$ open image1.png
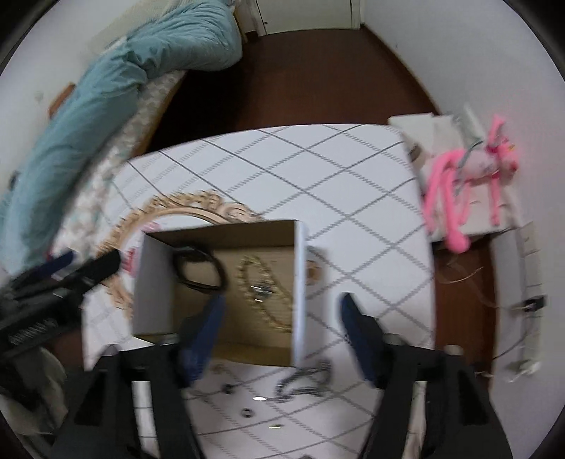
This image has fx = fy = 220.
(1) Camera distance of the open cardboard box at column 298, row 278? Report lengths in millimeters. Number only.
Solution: 163
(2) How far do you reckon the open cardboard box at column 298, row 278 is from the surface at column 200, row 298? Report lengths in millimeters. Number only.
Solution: 144
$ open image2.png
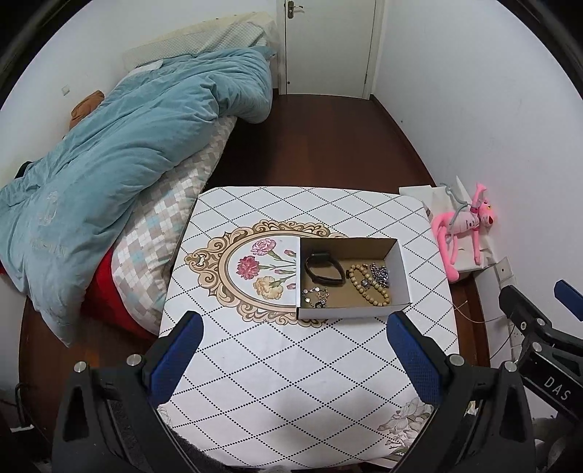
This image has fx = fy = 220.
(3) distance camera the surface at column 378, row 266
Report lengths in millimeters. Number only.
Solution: 405
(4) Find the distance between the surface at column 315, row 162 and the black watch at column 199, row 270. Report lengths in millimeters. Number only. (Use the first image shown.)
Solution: 203
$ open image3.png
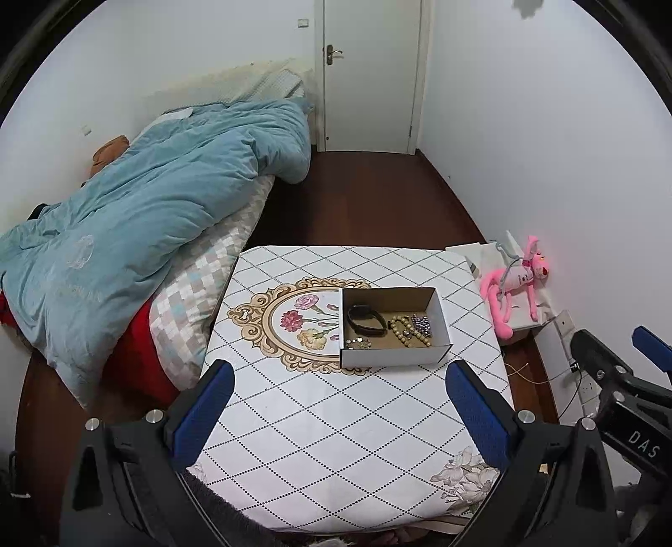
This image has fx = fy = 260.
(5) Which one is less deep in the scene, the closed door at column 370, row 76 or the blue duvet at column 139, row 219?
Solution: blue duvet
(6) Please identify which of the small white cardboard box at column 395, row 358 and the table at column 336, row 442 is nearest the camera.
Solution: table
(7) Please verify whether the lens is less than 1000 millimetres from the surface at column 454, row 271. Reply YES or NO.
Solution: YES
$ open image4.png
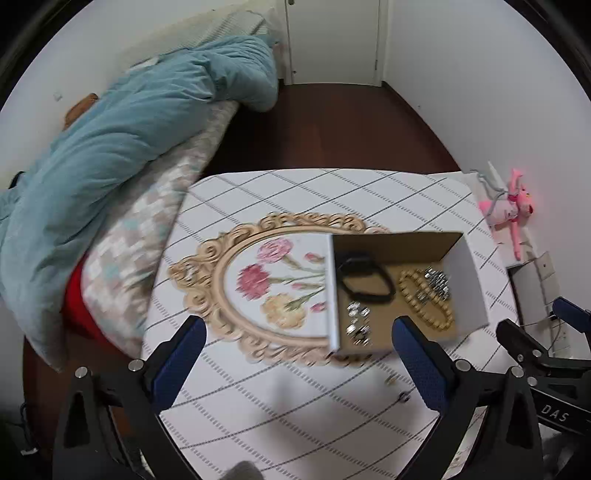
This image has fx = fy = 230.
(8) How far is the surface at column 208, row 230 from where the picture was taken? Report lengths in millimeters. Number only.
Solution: 331
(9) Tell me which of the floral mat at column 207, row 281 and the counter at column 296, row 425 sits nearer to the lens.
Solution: counter
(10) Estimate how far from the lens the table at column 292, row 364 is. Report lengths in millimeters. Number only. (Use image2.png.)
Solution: 320
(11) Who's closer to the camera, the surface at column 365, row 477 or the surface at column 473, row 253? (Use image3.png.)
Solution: surface at column 365, row 477
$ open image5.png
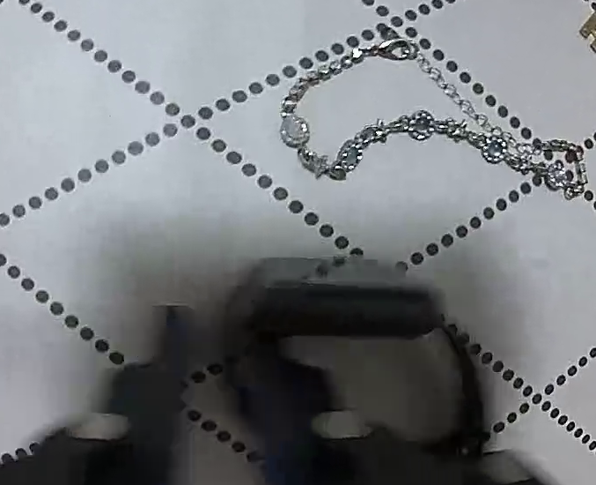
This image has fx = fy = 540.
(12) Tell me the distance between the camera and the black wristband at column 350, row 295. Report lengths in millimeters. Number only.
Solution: 117
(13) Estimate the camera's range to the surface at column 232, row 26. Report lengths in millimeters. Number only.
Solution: 129
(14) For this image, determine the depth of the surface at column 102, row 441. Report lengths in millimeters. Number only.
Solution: 77
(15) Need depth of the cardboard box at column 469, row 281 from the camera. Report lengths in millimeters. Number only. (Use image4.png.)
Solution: 210
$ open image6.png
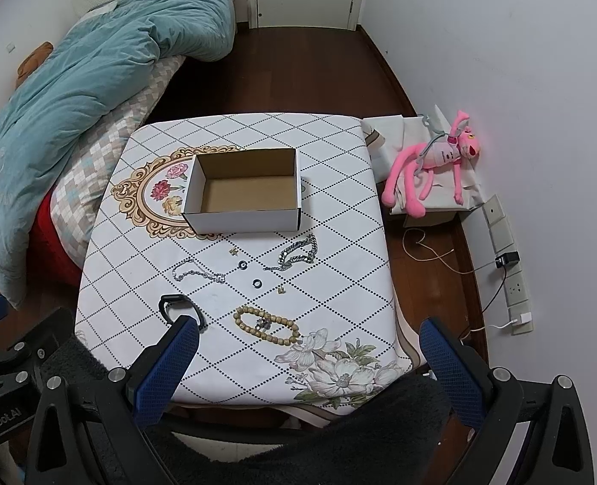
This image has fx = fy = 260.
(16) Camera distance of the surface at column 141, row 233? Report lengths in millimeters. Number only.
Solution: 421
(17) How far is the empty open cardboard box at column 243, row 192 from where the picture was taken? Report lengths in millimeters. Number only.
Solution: 456
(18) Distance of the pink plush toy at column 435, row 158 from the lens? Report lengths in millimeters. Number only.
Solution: 772
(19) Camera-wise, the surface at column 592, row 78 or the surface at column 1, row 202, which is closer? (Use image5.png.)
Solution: surface at column 1, row 202
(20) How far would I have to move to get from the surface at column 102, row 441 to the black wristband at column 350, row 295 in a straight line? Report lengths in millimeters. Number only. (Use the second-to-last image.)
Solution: 60
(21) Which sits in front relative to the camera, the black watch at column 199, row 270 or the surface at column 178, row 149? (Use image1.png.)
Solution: black watch at column 199, row 270
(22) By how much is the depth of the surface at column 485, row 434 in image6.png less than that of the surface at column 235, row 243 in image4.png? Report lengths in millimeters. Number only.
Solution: 277
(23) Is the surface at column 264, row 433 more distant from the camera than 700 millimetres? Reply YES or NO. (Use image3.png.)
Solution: NO
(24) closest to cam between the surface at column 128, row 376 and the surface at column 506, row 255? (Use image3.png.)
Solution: surface at column 128, row 376
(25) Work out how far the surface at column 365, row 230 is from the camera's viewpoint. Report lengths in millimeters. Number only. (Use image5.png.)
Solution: 135
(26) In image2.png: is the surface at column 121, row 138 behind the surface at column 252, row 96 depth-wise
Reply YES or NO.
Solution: NO
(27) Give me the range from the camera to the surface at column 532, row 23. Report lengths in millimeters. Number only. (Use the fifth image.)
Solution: 143
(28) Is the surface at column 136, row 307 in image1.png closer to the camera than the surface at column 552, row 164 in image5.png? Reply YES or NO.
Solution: NO
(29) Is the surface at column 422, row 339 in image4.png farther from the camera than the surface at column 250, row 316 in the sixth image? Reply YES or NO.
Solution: NO
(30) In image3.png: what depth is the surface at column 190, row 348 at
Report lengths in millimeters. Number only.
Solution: 435
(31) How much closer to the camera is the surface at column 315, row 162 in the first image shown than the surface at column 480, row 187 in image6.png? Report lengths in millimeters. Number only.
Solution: 450
